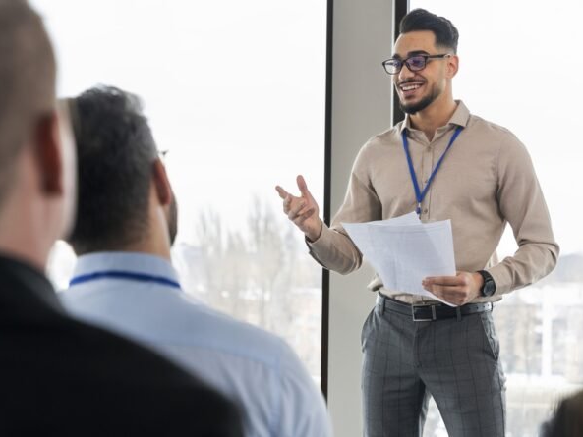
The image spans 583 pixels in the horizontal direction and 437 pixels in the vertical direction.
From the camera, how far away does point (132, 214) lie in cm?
133

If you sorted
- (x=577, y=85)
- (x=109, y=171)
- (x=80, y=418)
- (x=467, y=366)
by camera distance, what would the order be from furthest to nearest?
(x=577, y=85)
(x=467, y=366)
(x=109, y=171)
(x=80, y=418)

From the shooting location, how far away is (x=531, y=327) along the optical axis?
12.0 ft

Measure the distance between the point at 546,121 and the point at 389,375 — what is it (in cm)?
140

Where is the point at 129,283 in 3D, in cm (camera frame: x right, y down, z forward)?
(-24, 10, 129)

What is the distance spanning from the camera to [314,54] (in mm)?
3950

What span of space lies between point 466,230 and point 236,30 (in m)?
1.63

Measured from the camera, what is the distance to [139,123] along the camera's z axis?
141 centimetres

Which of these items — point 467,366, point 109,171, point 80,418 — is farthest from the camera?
point 467,366

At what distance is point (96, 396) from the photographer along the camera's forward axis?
0.54m

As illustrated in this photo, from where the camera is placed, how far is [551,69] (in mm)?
3659

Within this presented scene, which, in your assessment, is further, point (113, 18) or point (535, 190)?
point (113, 18)

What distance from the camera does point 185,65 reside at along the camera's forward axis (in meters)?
4.02

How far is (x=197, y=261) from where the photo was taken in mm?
4035

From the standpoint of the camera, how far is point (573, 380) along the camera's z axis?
366 centimetres

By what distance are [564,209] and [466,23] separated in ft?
2.98

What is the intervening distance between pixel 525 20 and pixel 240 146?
4.52ft

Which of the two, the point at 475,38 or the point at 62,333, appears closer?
the point at 62,333

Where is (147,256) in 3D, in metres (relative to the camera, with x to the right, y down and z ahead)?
(-0.22, 0.06, 1.31)

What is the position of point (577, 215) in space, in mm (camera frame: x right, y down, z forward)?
(1201, -12, 3598)

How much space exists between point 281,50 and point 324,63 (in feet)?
0.69

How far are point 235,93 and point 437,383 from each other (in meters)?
1.77

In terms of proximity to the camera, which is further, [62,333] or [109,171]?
[109,171]
